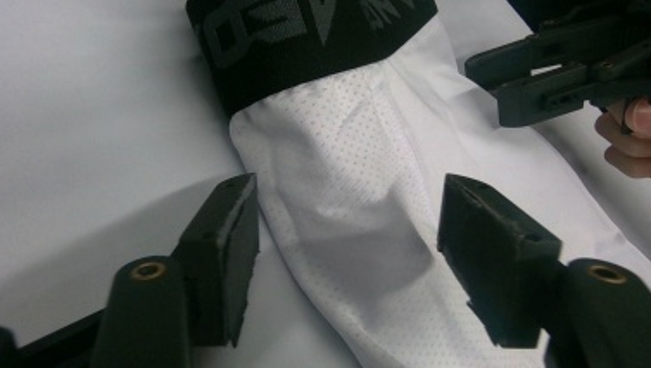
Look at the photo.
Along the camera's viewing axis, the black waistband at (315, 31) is 0.100m out.
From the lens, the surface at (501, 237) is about 0.072m away.
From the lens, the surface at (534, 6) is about 0.424m away.
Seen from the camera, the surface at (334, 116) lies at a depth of 0.103m.
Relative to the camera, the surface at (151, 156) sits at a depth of 0.098m.
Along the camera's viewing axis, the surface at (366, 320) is 0.107m out.
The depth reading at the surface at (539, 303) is 0.069m.
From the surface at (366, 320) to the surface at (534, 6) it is 0.458m.
